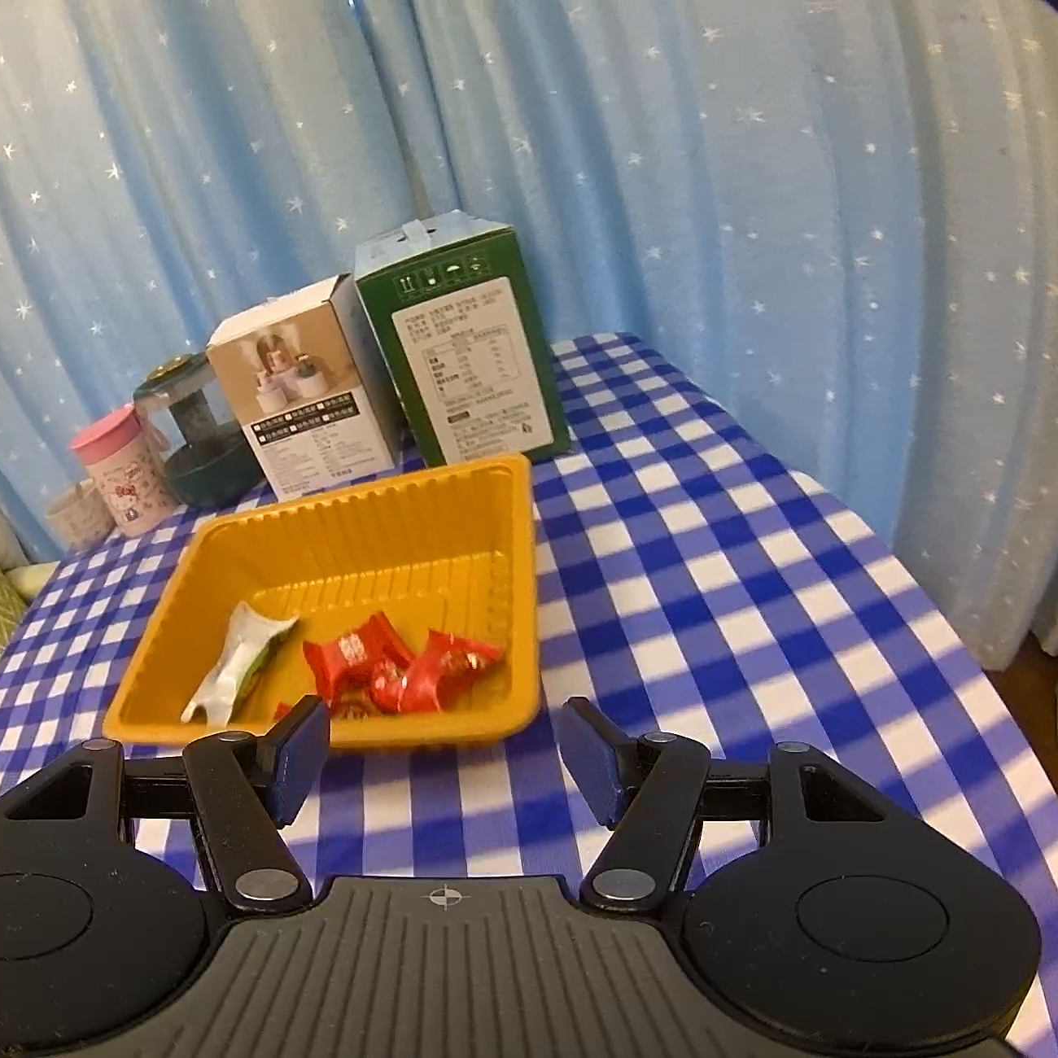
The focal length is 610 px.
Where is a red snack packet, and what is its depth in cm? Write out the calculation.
Position in the image: (448, 662)
Endpoints: (424, 650), (460, 692)
Apparent span = √((460 − 424)² + (692 − 650)²) = 55 px
True span ≈ 3.2 cm
Depth = focal length × true span ÷ apparent span = 610 × 3.2 ÷ 55 = 35.5 cm
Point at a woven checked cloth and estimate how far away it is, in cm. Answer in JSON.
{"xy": [714, 601], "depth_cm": 35.3}
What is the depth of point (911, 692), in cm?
25.3
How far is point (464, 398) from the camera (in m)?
0.481
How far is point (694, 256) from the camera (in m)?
0.659
